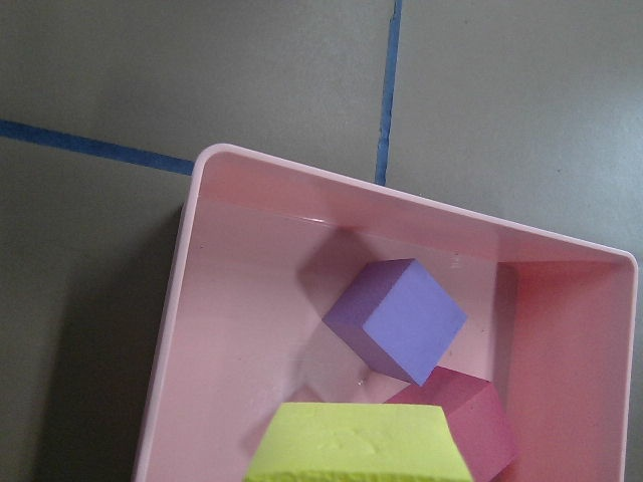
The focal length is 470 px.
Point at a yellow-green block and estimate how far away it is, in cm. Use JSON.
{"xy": [315, 442], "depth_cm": 10.4}
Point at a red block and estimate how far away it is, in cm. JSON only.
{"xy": [469, 402], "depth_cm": 32.2}
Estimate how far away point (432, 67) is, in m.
0.405
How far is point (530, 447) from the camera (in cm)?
39.1
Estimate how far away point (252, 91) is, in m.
0.337
